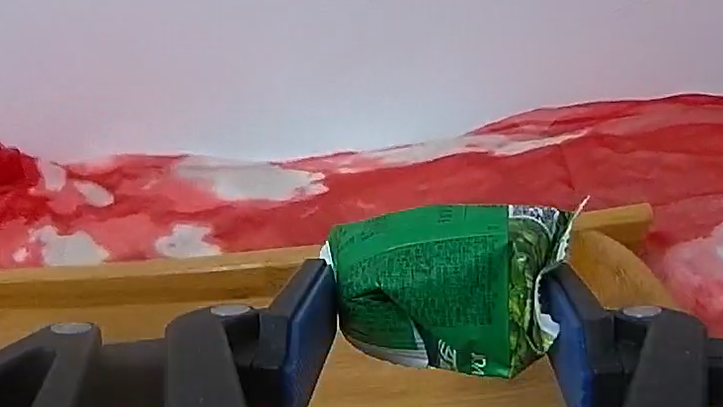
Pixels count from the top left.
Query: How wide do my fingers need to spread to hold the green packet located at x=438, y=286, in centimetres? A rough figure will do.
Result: about 4 centimetres
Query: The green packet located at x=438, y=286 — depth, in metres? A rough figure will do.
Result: about 0.13 metres
